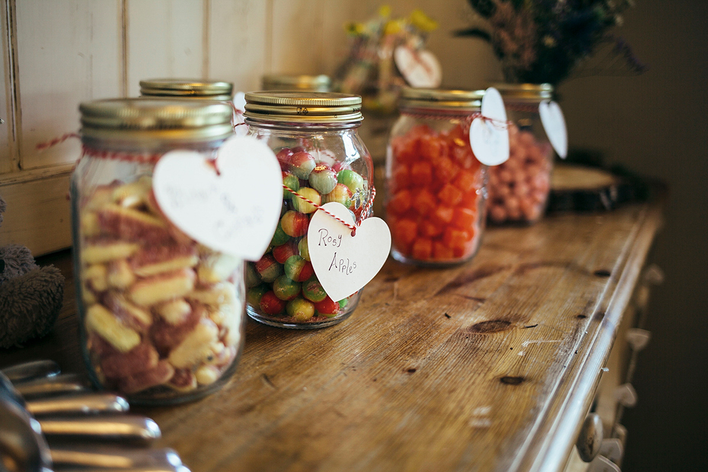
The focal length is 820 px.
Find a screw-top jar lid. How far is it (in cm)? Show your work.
Pixel: (156, 119)
Opposite edges: (81, 117), (230, 120)
Size in pixels = sqrt((230 - 81)^2 + (120 - 117)^2) = 149 px
Real size: about 8.0 cm
Depth = focal length * real size / size in pixels = 820 * 8.0 / 149 = 44.0 cm
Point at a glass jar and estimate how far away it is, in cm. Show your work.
Pixel: (149, 259)
Opposite edges: (130, 98), (169, 402)
Size in pixels = sqrt((169 - 130)^2 + (402 - 98)^2) = 306 px
Real size: about 16.9 cm
Depth = focal length * real size / size in pixels = 820 * 16.9 / 306 = 45.3 cm
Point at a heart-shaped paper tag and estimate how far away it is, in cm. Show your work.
Pixel: (223, 196)
Opposite edges: (153, 174), (279, 213)
Size in pixels = sqrt((279 - 153)^2 + (213 - 174)^2) = 132 px
Real size: about 7.3 cm
Depth = focal length * real size / size in pixels = 820 * 7.3 / 132 = 45.3 cm
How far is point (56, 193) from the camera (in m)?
0.64
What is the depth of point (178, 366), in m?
0.46
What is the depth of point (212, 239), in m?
0.44
